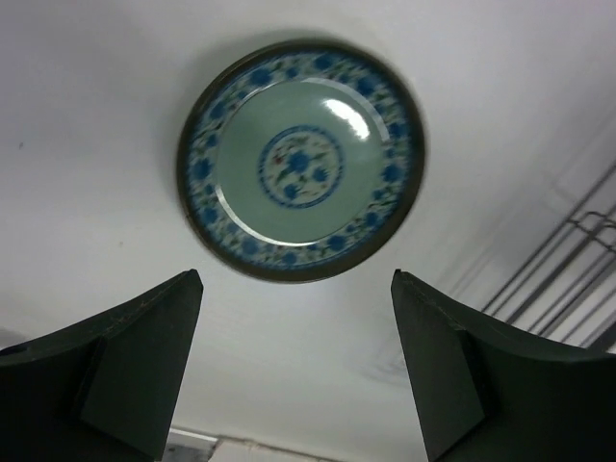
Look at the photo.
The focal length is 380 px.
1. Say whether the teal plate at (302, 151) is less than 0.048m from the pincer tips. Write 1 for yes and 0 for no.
0
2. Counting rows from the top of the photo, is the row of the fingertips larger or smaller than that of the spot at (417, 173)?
larger
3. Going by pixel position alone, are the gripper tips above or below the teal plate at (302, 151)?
below
